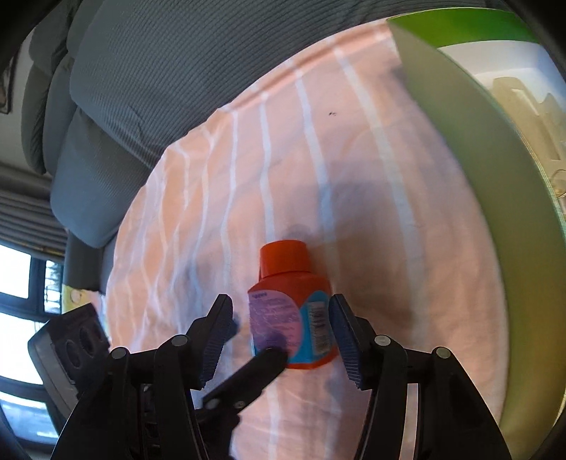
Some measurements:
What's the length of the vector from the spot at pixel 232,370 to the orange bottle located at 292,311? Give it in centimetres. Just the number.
12.8
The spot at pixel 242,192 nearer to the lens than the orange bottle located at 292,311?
No
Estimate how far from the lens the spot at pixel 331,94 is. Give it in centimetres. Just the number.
15.9
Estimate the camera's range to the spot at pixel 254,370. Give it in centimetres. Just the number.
9.6
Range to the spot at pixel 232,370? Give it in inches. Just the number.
7.3
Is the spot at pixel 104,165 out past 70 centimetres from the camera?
No
